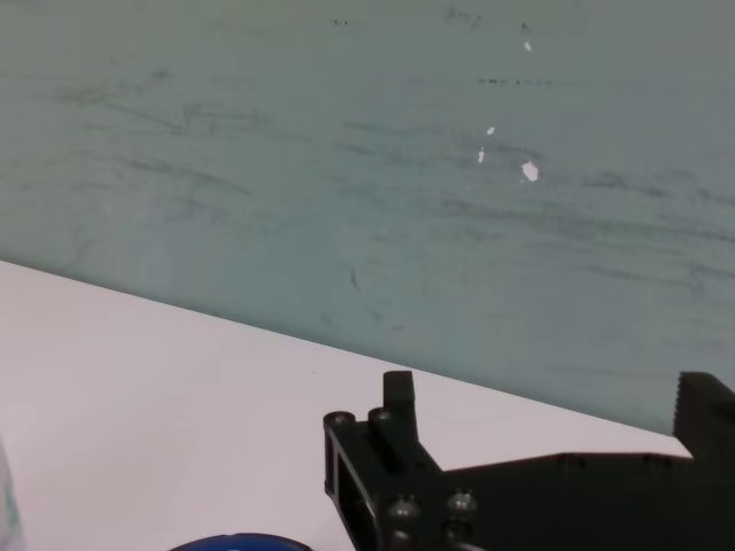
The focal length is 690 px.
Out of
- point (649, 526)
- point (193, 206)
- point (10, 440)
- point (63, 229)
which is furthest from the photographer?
point (63, 229)

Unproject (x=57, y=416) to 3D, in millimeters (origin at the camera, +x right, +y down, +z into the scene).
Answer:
(-168, 69, 369)

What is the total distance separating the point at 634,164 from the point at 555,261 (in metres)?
0.060

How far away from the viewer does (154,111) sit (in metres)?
0.463

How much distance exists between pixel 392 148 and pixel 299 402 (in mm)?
147

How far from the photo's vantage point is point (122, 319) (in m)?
0.485

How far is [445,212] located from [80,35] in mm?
290

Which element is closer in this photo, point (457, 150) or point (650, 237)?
point (650, 237)

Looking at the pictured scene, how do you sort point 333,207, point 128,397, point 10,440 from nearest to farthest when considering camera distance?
point 10,440, point 128,397, point 333,207

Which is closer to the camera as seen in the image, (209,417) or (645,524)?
(645,524)

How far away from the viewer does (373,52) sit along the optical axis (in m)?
0.366

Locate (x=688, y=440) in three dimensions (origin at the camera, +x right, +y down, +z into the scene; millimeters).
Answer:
(73, 37, 165)

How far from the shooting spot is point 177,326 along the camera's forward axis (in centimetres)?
47.3

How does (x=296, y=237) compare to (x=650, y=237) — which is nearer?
(x=650, y=237)

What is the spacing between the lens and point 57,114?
0.515m

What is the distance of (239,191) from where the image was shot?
0.445m

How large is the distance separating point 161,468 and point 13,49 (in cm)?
36.6

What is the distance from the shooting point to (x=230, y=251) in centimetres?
46.8

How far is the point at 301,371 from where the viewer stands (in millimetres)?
412

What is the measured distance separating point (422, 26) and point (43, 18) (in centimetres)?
29.9

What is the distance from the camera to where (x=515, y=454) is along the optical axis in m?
0.331

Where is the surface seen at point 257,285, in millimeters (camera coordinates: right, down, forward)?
(-80, 0, 465)

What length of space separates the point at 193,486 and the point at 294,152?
19.9cm
